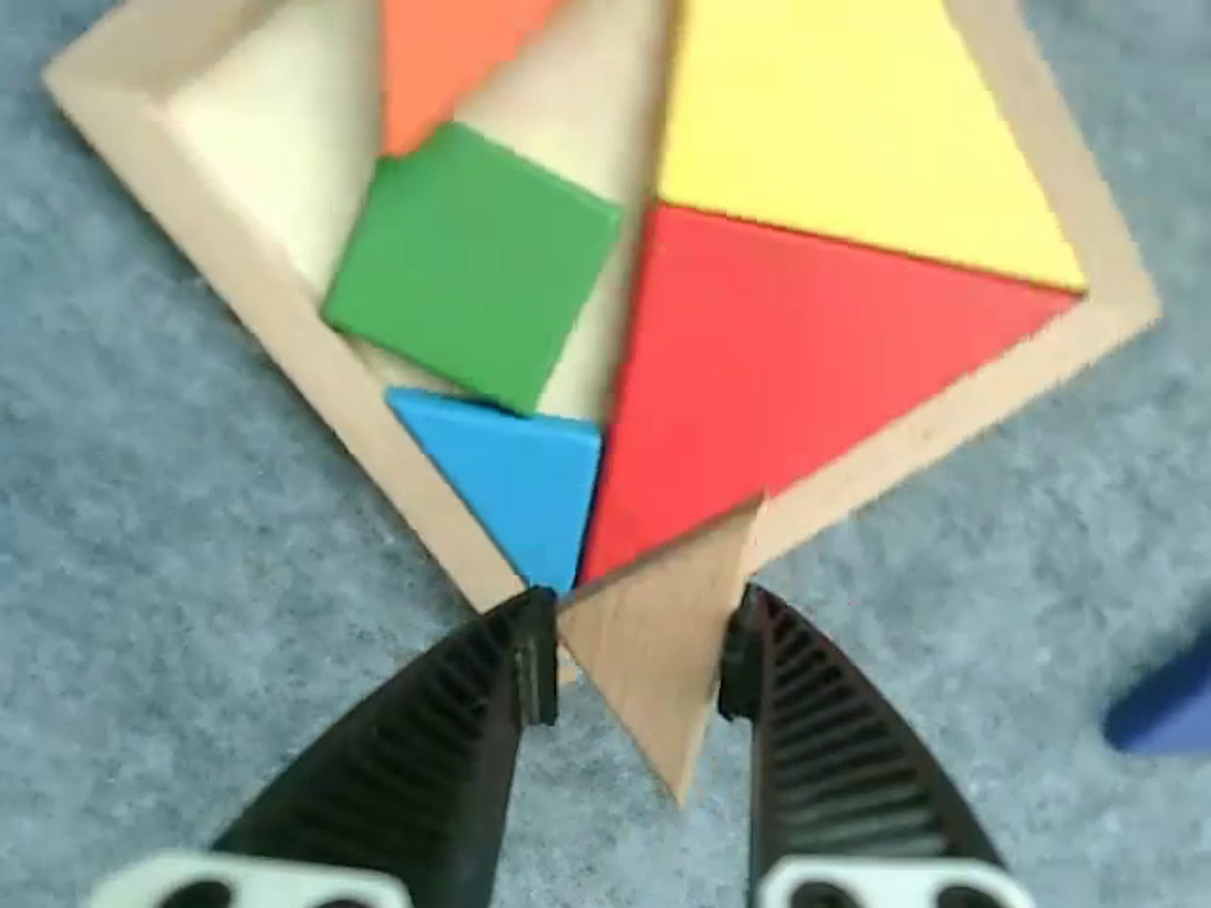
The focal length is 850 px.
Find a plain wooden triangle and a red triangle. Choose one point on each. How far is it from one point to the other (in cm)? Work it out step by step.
Plain wooden triangle: pixel (646, 628), depth ≈ 11.6 cm
Red triangle: pixel (780, 341), depth ≈ 13.2 cm
Difference in the image plane ≈ 4.6 cm
Depth difference = 13.2 − 11.6 = 1.6 cm
Total distance = √(difference in the image plane² + depth difference²) = √(4.6² + 1.6²) = 4.9 cm
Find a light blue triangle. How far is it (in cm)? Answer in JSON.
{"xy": [523, 471], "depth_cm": 13.6}
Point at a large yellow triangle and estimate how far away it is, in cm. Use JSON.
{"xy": [839, 118], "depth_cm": 12.4}
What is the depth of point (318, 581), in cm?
15.0
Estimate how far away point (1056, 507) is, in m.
0.15
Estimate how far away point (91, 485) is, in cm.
14.3
